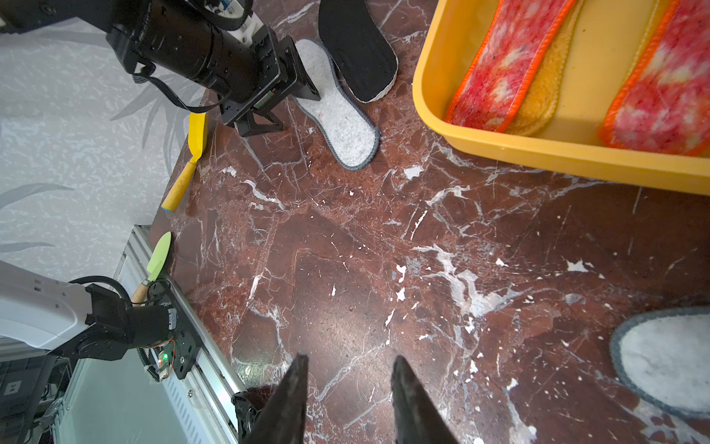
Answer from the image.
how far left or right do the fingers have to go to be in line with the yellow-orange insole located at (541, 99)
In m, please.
My estimate is 0.161 metres to the right.
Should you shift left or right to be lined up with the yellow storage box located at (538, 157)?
The answer is right.
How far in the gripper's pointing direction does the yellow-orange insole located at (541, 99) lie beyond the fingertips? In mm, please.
167 millimetres more.
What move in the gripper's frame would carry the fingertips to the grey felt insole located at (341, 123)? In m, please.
Move 0.009 metres to the left, 0.050 metres up and 0.287 metres forward.
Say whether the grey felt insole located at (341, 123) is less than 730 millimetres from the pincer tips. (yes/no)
Yes
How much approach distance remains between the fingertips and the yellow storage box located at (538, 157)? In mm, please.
I'd say 108 millimetres.
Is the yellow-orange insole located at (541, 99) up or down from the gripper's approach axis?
Move the gripper up.
